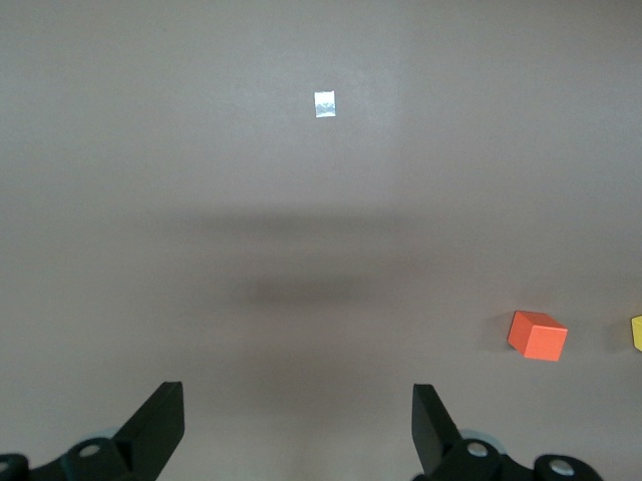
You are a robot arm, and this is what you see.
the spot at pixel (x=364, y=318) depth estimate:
0.55 metres
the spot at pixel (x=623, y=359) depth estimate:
0.58 metres
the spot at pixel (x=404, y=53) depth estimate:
0.46 metres
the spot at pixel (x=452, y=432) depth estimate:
0.12 metres
